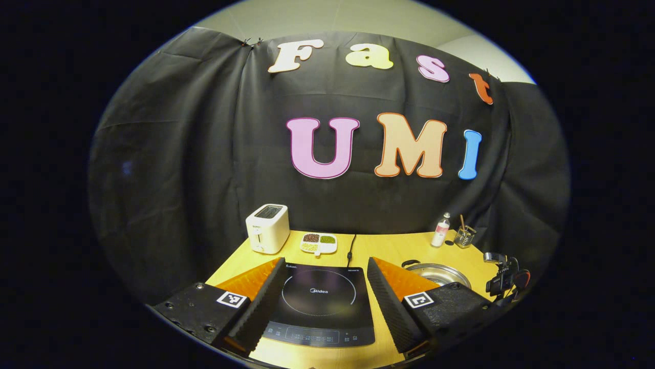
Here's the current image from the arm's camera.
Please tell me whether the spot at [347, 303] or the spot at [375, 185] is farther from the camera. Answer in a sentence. The spot at [375, 185], it's more distant.
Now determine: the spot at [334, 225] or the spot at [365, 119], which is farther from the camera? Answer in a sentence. The spot at [334, 225] is the more distant one.
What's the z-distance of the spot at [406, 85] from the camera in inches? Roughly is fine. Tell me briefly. Approximately 21 inches.
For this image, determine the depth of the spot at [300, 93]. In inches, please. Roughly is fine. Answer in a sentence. The depth is 23 inches.
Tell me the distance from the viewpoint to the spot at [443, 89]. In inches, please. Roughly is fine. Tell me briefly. Approximately 20 inches.
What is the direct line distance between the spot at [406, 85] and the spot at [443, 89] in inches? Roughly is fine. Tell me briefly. About 9 inches, straight-line.
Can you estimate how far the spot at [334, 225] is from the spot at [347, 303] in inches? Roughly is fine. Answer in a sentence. They're about 18 inches apart.
